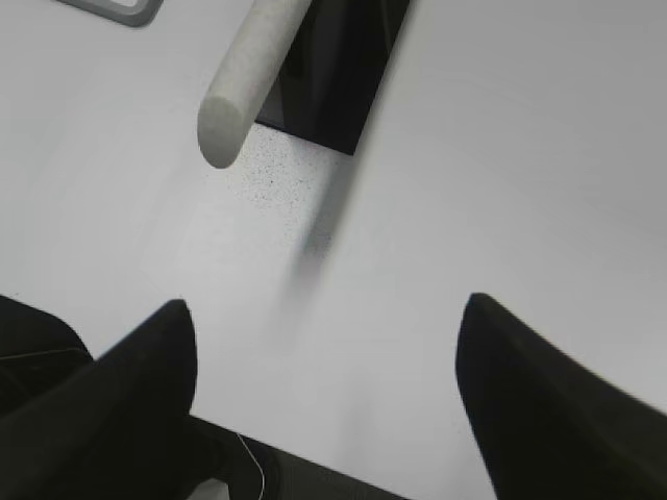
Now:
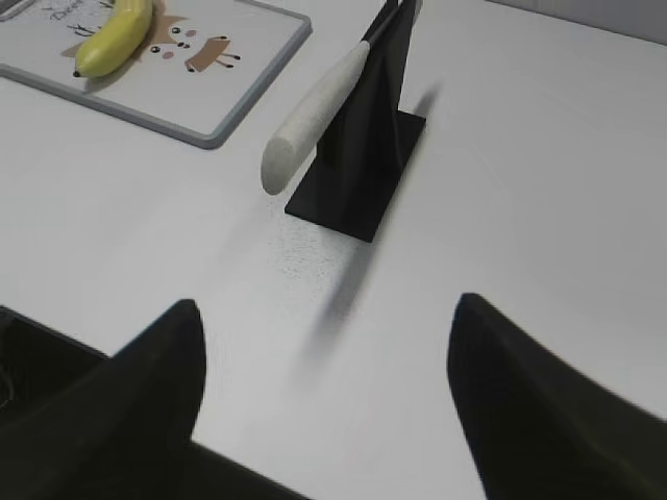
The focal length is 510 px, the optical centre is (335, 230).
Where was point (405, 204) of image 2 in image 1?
[394, 99]
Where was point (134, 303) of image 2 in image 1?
[78, 250]
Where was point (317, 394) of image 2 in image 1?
[298, 344]
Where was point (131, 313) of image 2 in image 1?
[76, 261]
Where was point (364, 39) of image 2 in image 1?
out of view
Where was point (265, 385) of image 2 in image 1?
[241, 338]
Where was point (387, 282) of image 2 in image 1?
[372, 207]
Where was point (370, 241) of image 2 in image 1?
[352, 153]
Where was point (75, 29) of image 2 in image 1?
out of view
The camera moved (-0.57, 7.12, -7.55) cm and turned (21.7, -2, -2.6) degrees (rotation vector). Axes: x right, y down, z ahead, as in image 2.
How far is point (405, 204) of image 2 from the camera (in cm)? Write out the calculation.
Same point in image 1: (394, 99)
Lens distortion: small
Corrected for the turn = (394, 99) rotated by (-21.7, 2, 2.6) degrees = (412, 298)
Shift in y = 298 - 204 = 94 px
Pixels from centre = 298 - 230 = 68 px
Depth = (focal length * move down - pixels from centre * move ahead) / shift = (510 * 7.12 - 68 * (-7.55)) / 94 = (3631.2 - (-513.4)) / 94 = 4144.6 / 94 = 44.1 cm
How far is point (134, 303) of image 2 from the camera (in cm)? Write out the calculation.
Same point in image 1: (78, 250)
Lens distortion: small
Corrected for the turn = (78, 250) rotated by (-21.7, 2, 2.6) degrees = (74, 441)
Shift in y = 441 - 303 = 138 px
Pixels from centre = 441 - 230 = 211 px
Depth = (focal length * move down - pixels from centre * move ahead) / shift = (510 * 7.12 - 211 * (-7.55)) / 138 = (3631.2 - (-1593.05)) / 138 = 5224.25 / 138 = 37.9 cm
